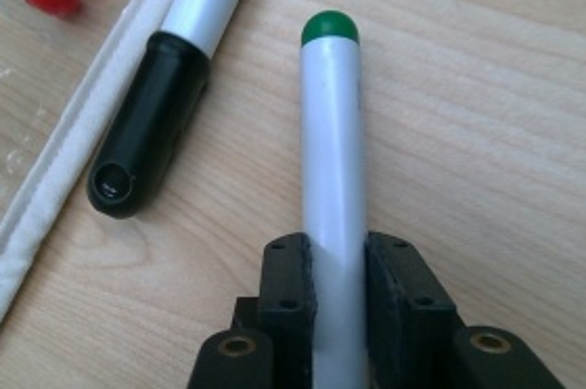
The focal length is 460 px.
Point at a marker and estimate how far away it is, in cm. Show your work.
Position in the image: (153, 113)
Edge pixels: (132, 82), (191, 108)
Size in pixels = √((191 − 132)² + (108 − 82)²) = 64 px
True size ≈ 1.6 cm
Distance = focal length × true size / size in pixels = 460 × 1.6 / 64 = 11.5 cm
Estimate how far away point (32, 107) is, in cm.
13.1
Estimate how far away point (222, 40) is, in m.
0.126
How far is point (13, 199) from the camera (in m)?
0.127
